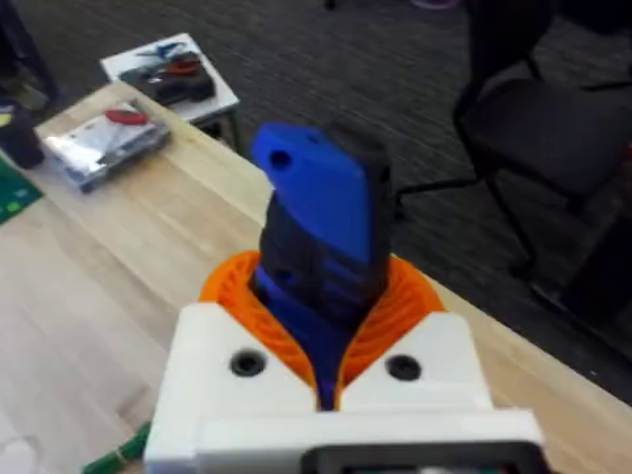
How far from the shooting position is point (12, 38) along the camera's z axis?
2.125m

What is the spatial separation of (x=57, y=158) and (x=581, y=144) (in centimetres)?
135.2

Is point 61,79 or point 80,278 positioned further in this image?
point 61,79

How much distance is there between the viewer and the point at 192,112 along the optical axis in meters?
1.331

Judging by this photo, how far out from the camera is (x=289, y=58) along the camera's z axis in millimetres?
2544

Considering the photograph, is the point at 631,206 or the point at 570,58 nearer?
the point at 631,206

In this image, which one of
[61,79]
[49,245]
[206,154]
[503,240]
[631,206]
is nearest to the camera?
[49,245]

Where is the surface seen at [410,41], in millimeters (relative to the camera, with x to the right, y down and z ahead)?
(510, -1062, 2601)

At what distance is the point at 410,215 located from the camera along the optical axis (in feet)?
6.469

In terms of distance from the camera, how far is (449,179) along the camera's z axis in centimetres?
204.5

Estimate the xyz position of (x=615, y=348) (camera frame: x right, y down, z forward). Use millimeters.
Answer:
(981, 365, 1590)

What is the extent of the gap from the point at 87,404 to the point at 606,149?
1.443 metres

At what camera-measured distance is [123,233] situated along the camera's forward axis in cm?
75.5

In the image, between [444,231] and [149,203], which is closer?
[149,203]

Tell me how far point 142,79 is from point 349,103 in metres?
1.208

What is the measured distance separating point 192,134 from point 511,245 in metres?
1.411

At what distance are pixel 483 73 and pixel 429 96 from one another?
1.035 m

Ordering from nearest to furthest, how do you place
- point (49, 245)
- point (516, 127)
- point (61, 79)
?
point (49, 245), point (516, 127), point (61, 79)

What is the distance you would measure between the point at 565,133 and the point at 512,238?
1.834 ft

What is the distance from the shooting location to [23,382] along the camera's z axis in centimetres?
61.7

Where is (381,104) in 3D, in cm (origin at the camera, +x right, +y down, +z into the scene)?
(31.5, -64.1, 232.5)

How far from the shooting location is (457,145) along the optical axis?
7.162ft

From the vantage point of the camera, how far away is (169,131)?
860 millimetres
